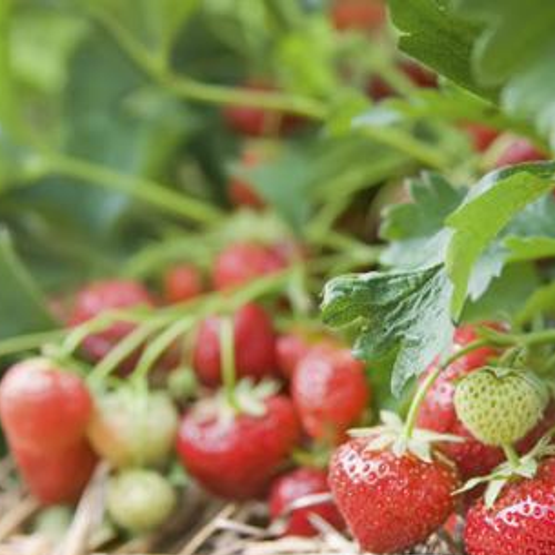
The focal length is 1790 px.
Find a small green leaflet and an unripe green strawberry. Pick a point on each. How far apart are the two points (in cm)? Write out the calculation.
Small green leaflet: pixel (494, 215), depth ~ 35.2 cm
Unripe green strawberry: pixel (499, 404), depth ~ 37.5 cm
Difference in the image plane ~ 3.8 cm
Depth difference = 37.5 - 35.2 = 2.3 cm
Distance = sqrt(difference in the image plane**2 + depth difference**2) = sqrt(3.8**2 + 2.3**2) = 4.4 cm
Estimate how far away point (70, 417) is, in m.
0.478
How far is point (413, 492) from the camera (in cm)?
38.4
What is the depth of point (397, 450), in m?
0.388
